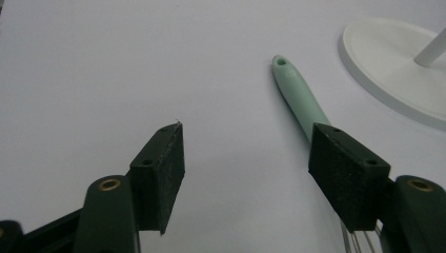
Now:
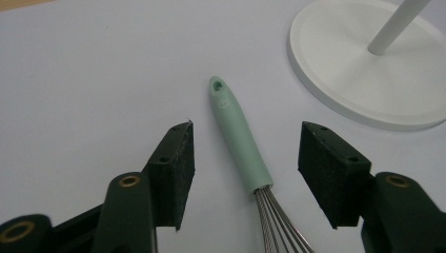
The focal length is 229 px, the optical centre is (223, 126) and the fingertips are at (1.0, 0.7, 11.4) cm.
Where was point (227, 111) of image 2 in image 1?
[294, 79]
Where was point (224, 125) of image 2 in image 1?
[290, 92]
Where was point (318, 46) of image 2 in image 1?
[369, 51]
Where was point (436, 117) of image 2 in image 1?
out of view
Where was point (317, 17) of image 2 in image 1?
[366, 30]
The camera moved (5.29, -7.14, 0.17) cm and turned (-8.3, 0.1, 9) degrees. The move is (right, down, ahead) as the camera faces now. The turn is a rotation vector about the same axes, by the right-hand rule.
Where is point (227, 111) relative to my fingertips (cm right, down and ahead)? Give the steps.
Match in image 1: (294, 79)
Lens distortion: small
Corrected for the turn = (294, 79) rotated by (8.3, -0.1, -9) degrees = (285, 32)
Shift in y = 32 - 111 = -79 px
Pixels from centre = 32 - 126 = -94 px
Depth = (focal length * move down - pixels from centre * move ahead) / shift = (229 * (-7.14) - (-94) * 0.17) / (-79) = (-1635.06 - (-15.98)) / (-79) = -1619.08 / (-79) = 20.5 cm
Right of the camera = (x - centre x) * depth / focal length = (227 - 223) * 20.5 / 229 = 0.4 cm
Down from the camera = (y - centre y) * depth / focal length = (111 - 126) * 20.5 / 229 = -1.3 cm
Offset = (right, down, depth) - fingertips = (0.4, -1.3, 20.5) - (1.0, 0.7, 11.4) = (-0.6, -2.0, 9.1) cm
Between the fingers? no
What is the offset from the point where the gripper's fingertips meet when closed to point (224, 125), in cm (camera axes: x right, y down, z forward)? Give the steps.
Match in image 1: (290, 92)
Lens distortion: small
Corrected for the turn = (290, 92) rotated by (8.3, -0.1, -9) degrees = (283, 47)
Shift in y = 47 - 125 = -78 px
Pixels from centre = 47 - 126 = -79 px
Depth = (focal length * move down - pixels from centre * move ahead) / shift = (229 * (-7.14) - (-79) * 0.17) / (-78) = (-1635.06 - (-13.43)) / (-78) = -1621.63 / (-78) = 20.8 cm
Right of the camera = (x - centre x) * depth / focal length = (224 - 223) * 20.8 / 229 = 0.1 cm
Down from the camera = (y - centre y) * depth / focal length = (125 - 126) * 20.8 / 229 = -0.1 cm
Offset = (right, down, depth) - fingertips = (0.1, -0.1, 20.8) - (1.0, 0.7, 11.4) = (-0.9, -0.8, 9.4) cm
Between the fingers? no
